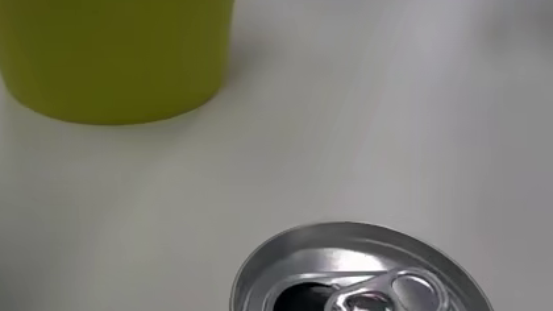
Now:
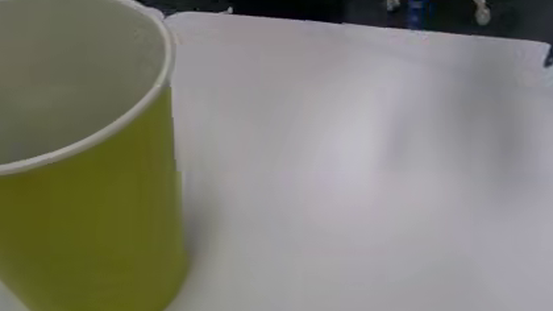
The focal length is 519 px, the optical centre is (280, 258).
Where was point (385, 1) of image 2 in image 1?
hidden
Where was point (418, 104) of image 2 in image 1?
[518, 12]
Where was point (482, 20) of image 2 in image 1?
hidden
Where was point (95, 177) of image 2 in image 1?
out of view
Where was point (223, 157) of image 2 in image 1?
[284, 12]
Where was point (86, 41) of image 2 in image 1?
out of view
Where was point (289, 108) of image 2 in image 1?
out of view
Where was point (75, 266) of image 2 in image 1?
out of view
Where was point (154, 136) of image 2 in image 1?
out of view
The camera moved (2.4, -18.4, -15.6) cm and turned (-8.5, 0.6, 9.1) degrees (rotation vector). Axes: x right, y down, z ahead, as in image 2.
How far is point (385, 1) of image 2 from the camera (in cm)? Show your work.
Same point in image 1: hidden, so can't triangulate
Depth ≈ 239.7 cm
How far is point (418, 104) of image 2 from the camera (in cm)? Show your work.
Same point in image 1: (518, 12)
Lens distortion: small
Corrected for the turn = (518, 12) rotated by (8.5, -0.6, -9.1) degrees = (481, -127)
Disparity in y = -127 - 104 = -231 px
Pixels from centre = -127 - 258 = -385 px
Depth = (focal length * move down - pixels from centre * move ahead) / disparity = (519 * (-18.4) - (-385) * (-15.6)) / (-231) = (-9549.6 - 6006) / (-231) = -15555.6 / (-231) = 67.3 cm
